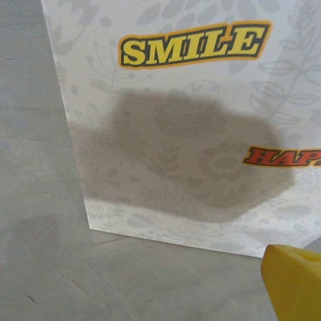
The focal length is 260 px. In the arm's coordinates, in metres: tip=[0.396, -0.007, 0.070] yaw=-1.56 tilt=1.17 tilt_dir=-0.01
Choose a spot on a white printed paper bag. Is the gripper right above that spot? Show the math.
White printed paper bag: at (184, 134)
Going straight down, the gripper lands at: (125, 298)
Error right in the image ≈ 0.015 m
Error up in the image ≈ 0.024 m
Image right, in the arm's axes = (cos(yaw), sin(yaw)) = (cos(-1.56), sin(-1.56)) = (0.011, -1.000)
Image up, in the arm's axes = (-sin(yaw), cos(yaw)) = (1.000, 0.011)
Move = error right · image right + error up · image up = 0.015 · (0.011, -1.000) + 0.024 · (1.000, 0.011) = (0.024, -0.015) m
Target = tip + move = (0.396, -0.007) + (0.024, -0.015) = (0.420, -0.022) m
Distance to move = √(0.024² + (-0.015)²) = 0.028 m
Lined up (within 0.02 m)? 0.028 ≥ 0.02, so no
